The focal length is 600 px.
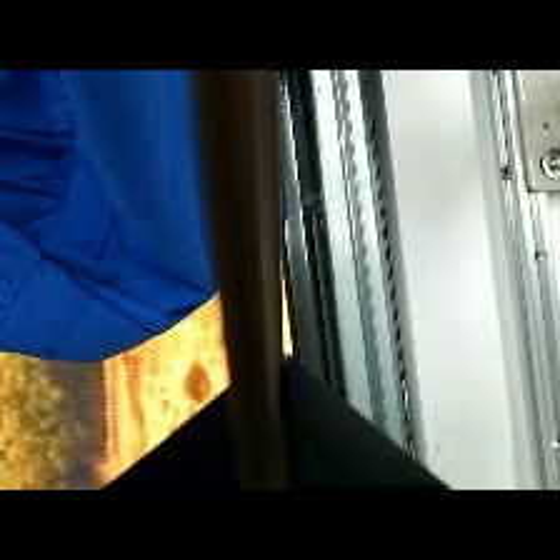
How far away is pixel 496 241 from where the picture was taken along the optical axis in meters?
0.39

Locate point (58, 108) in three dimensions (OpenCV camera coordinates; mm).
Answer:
(-107, -96, 317)

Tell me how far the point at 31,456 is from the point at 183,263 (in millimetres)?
131

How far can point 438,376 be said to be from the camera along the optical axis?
0.38 m

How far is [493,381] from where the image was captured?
38.7cm

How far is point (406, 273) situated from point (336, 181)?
7.2cm

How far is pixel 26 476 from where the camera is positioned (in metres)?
0.32

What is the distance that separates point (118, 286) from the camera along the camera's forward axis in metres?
0.31

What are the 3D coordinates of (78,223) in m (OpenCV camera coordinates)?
(-0.096, -0.034, 0.315)

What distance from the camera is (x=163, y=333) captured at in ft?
1.09

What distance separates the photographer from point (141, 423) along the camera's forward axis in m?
0.33

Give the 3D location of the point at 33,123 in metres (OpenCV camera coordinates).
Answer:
(-0.119, -0.087, 0.314)

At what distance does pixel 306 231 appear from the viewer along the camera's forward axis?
367 millimetres

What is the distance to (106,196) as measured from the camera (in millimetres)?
321

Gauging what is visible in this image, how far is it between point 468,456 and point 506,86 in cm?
23.7

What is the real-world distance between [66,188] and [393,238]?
0.640ft

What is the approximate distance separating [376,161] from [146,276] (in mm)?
161

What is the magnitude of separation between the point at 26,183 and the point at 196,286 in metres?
0.10
